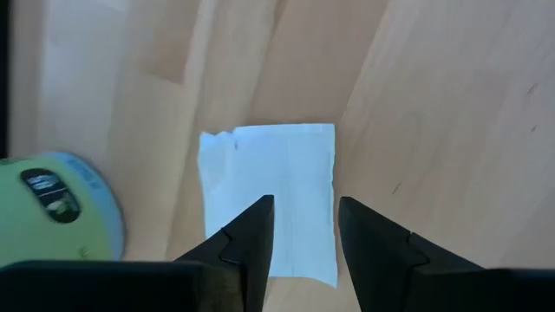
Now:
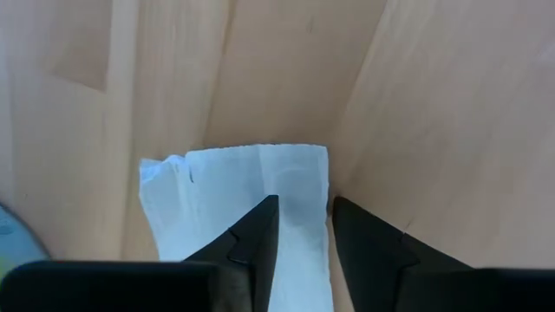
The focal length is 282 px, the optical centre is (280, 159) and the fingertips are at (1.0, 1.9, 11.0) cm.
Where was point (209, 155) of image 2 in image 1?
[250, 131]
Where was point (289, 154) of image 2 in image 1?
[306, 132]
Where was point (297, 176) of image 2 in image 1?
[312, 146]
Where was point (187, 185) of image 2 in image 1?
[232, 153]
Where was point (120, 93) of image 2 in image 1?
[192, 86]
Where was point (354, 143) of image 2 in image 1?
[354, 122]
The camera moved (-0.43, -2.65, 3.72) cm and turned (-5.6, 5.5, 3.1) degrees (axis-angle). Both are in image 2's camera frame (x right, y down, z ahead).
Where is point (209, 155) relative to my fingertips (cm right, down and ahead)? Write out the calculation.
In image 1: (250, 131)
Lens distortion: small
Without the rotation = (250, 131) rotated by (5.6, -5.5, -3.1) degrees = (219, 105)
Disparity in y = 105 - 155 = -50 px
Pixels from centre = 105 - 159 = -54 px
Depth = (focal length * move down - pixels from centre * move ahead) / disparity = (282 * (-2.65) - (-54) * 3.72) / (-50) = (-747.3 - (-200.88)) / (-50) = -546.42 / (-50) = 10.9 cm
Right of the camera = (x - centre x) * depth / focal length = (209 - 280) * 10.9 / 282 = -2.7 cm
Down from the camera = (y - centre y) * depth / focal length = (155 - 159) * 10.9 / 282 = -0.2 cm
Offset = (right, down, depth) - fingertips = (-2.7, -0.2, 10.9) - (1.0, 1.9, 11.0) = (-3.7, -2.1, -0.1) cm
Between the fingers? no
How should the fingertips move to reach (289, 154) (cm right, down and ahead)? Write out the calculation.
In image 1: (306, 132)
Lens distortion: small
Without the rotation = (306, 132) rotated by (5.6, -5.5, -3.1) degrees = (277, 103)
Disparity in y = 103 - 154 = -51 px
Pixels from centre = 103 - 159 = -56 px
Depth = (focal length * move down - pixels from centre * move ahead) / disparity = (282 * (-2.65) - (-56) * 3.72) / (-51) = (-747.3 - (-208.32)) / (-51) = -538.98 / (-51) = 10.6 cm
Right of the camera = (x - centre x) * depth / focal length = (289 - 280) * 10.6 / 282 = 0.3 cm
Down from the camera = (y - centre y) * depth / focal length = (154 - 159) * 10.6 / 282 = -0.2 cm
Offset = (right, down, depth) - fingertips = (0.3, -0.2, 10.6) - (1.0, 1.9, 11.0) = (-0.7, -2.1, -0.4) cm
Between the fingers? no
